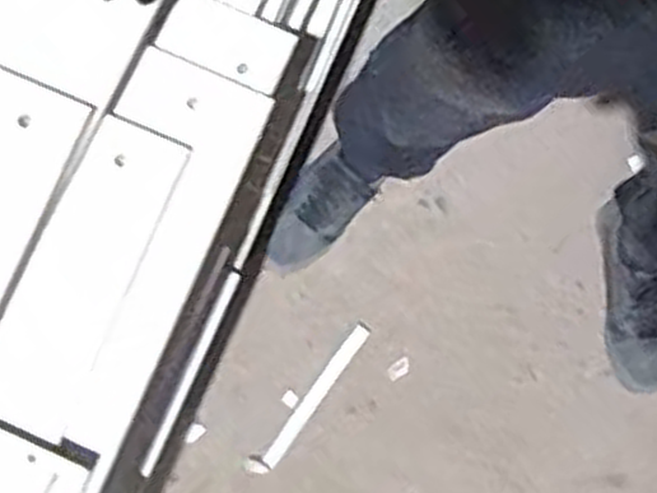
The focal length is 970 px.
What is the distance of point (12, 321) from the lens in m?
0.78

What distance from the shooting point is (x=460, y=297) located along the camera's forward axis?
137.2cm

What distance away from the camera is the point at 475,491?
4.297ft

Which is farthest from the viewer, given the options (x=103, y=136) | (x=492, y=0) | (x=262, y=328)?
(x=262, y=328)

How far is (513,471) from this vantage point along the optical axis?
1.32 m

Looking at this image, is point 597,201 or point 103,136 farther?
point 597,201

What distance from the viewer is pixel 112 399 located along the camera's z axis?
2.640 feet

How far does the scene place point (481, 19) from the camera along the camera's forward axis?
0.60 metres

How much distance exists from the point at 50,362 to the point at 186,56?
29.7 cm

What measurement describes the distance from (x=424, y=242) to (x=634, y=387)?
0.35 m

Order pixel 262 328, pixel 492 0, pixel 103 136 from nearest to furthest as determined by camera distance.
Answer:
pixel 492 0 < pixel 103 136 < pixel 262 328

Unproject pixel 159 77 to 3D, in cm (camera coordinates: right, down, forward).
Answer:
(-15.1, -15.2, 85.6)

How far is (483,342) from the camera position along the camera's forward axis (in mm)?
1364

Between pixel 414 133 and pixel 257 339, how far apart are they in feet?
1.78

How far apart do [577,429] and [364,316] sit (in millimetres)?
329

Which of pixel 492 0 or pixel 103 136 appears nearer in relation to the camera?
pixel 492 0

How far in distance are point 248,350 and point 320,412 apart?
12.7cm

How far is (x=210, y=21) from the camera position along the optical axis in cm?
89.3

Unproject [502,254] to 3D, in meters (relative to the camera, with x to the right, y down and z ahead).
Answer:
(0.247, 0.010, 1.384)

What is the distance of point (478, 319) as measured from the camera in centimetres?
136.8

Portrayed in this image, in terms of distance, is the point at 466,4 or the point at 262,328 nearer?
the point at 466,4

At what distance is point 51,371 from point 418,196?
2.318ft

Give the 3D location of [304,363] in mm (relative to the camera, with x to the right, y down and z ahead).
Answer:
(-33, 159, 1325)
